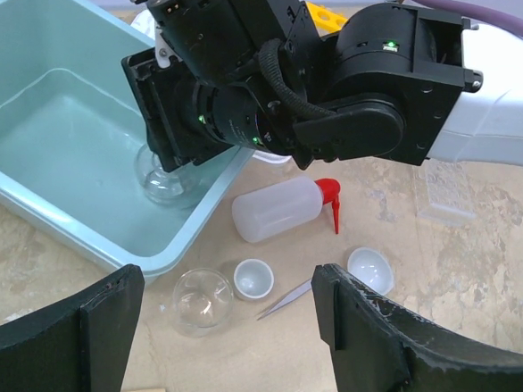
Question: Which image direction, left or right, takes a centred tool away from the teal tub at (x=2, y=87)?
Answer: right

Question: With 12 o'clock as straight ahead, which is closer to the direction of the teal tub at (x=2, y=87) for a viewer in front of the camera looking back at it: 9 o'clock or 3 o'clock?
Answer: 3 o'clock

